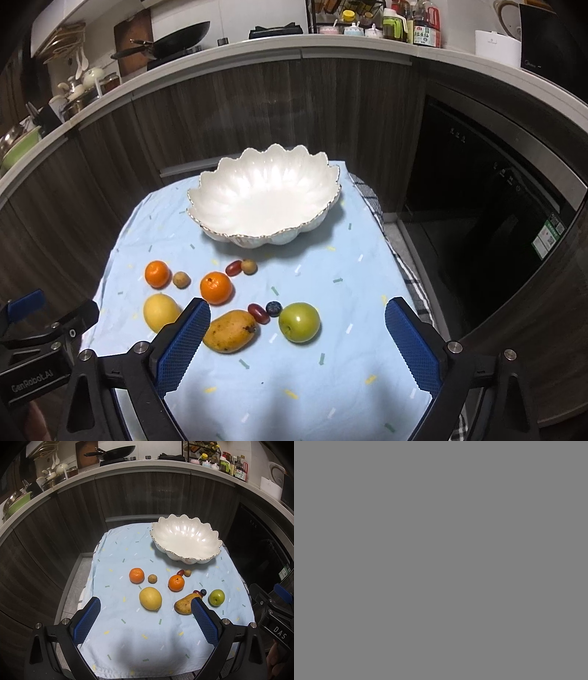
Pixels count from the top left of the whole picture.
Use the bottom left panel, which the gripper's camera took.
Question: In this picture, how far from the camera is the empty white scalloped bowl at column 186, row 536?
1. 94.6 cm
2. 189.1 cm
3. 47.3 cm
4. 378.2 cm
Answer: 3

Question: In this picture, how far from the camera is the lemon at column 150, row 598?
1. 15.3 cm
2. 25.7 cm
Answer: 2

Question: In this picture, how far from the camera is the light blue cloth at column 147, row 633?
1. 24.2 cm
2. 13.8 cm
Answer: 1

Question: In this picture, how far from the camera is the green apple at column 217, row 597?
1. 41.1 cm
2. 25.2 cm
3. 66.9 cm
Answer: 2

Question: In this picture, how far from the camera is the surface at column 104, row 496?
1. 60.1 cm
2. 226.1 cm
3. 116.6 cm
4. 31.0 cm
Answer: 1

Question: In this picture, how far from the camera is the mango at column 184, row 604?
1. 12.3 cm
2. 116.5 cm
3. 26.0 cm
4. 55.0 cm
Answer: 3

